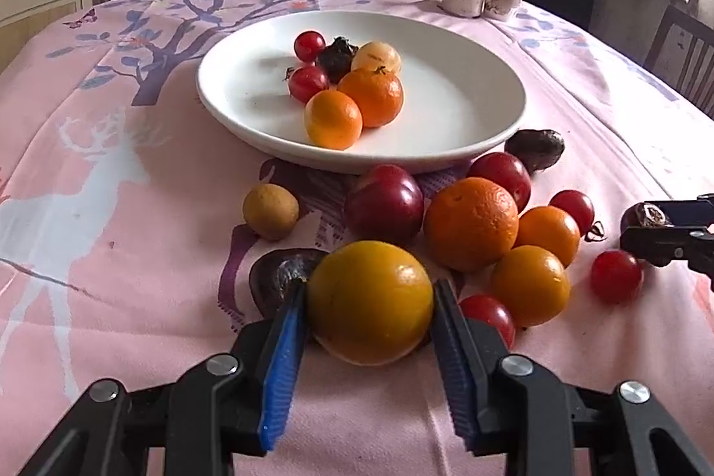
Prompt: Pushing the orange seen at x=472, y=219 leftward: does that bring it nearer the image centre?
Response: yes

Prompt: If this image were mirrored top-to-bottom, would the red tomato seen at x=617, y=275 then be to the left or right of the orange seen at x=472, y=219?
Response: right

